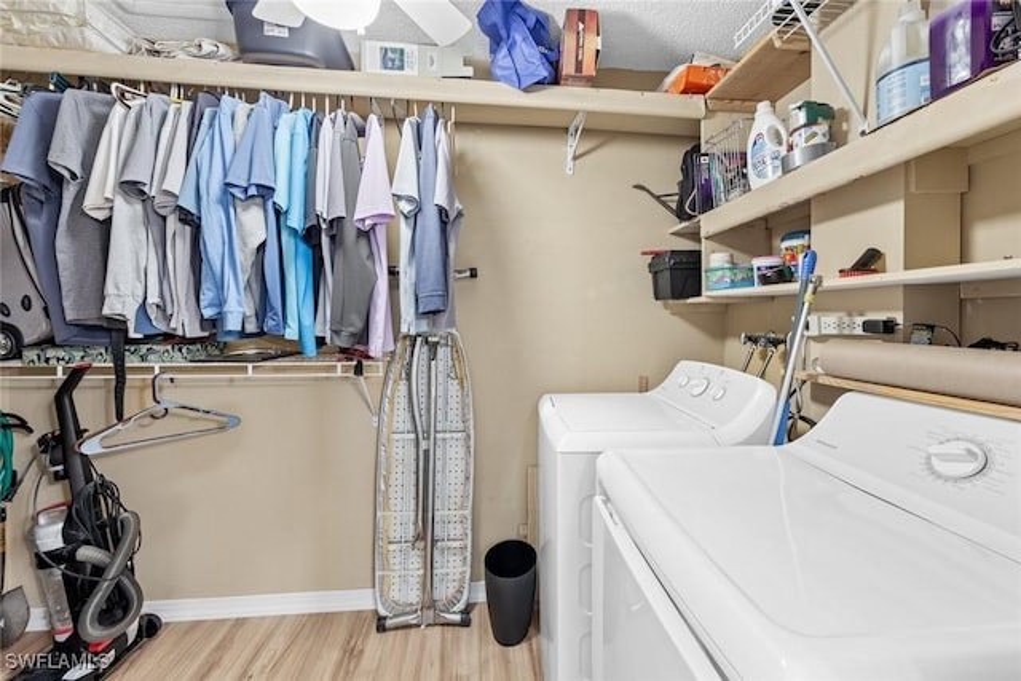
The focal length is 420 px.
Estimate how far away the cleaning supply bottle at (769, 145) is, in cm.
133.2
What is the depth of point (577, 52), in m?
1.620
